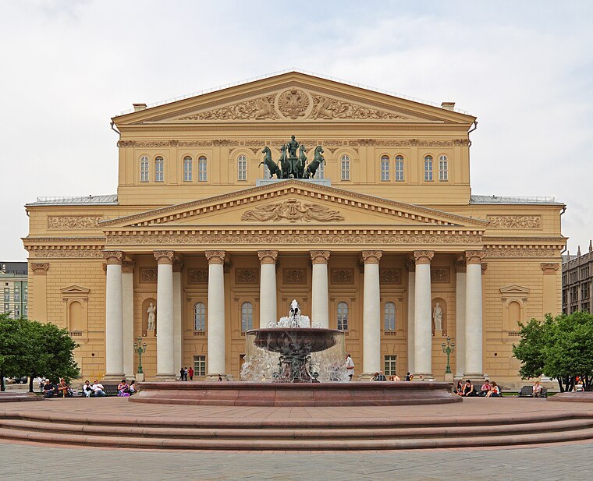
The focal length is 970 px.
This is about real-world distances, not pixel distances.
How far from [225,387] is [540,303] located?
43.8 m

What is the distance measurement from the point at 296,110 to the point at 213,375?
20864 mm

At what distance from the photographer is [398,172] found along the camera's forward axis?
6906 centimetres

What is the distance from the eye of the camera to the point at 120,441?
19844 millimetres

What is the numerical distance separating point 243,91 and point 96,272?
1630cm

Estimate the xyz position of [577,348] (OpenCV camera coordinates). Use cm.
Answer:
(1435, 549, 4938)

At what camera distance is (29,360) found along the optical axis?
1991 inches

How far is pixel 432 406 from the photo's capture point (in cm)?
2639

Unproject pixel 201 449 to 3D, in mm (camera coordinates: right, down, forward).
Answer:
(-1891, 4171, 19297)

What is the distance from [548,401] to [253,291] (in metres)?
35.0

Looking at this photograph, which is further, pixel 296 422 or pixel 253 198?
pixel 253 198

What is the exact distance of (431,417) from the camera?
842 inches

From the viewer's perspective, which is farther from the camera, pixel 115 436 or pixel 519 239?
pixel 519 239

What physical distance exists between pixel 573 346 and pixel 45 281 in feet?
116

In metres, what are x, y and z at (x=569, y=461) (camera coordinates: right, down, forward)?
(4.95, 4.01, 17.50)

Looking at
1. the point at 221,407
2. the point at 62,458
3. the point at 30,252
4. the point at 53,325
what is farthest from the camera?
the point at 30,252

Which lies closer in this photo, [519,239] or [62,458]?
[62,458]

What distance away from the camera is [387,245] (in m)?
59.2

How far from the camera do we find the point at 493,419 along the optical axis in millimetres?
21375

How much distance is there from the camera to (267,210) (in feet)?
195

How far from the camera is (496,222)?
66.0 m

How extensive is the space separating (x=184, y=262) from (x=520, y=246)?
74.5ft

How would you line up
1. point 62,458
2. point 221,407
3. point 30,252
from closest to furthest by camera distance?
point 62,458
point 221,407
point 30,252
